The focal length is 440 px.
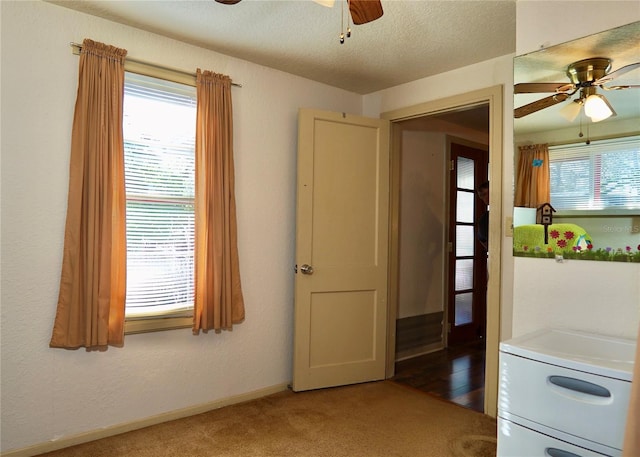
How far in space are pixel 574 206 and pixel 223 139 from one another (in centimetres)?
210

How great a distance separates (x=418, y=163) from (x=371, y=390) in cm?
230

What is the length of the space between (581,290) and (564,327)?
20 centimetres

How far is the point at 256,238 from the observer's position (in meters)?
3.22

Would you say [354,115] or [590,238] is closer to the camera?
[590,238]

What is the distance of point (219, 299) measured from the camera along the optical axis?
9.45 feet

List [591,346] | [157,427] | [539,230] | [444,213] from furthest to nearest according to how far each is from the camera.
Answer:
1. [444,213]
2. [157,427]
3. [539,230]
4. [591,346]

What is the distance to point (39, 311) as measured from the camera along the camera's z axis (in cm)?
236

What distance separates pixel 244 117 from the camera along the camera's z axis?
315cm

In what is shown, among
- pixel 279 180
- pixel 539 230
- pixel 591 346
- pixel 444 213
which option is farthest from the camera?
pixel 444 213

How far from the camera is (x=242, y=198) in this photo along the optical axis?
3.14 meters

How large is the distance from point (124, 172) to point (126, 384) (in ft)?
4.17

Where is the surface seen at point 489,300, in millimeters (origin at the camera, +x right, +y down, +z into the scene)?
(1158, 492, 2994)

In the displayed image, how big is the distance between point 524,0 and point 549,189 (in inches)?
38.6

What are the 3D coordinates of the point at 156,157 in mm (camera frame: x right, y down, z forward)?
(-1016, -441, 2723)

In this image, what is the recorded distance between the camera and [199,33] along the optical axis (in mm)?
2725

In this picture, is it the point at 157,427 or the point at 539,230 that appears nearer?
the point at 539,230

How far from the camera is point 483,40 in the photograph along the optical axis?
8.95 feet

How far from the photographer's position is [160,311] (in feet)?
8.99

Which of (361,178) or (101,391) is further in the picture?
(361,178)

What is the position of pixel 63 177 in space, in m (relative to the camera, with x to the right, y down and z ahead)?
(-1.42, -0.28, 2.43)

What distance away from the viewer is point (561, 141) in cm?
218

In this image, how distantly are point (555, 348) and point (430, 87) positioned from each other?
2.23 m
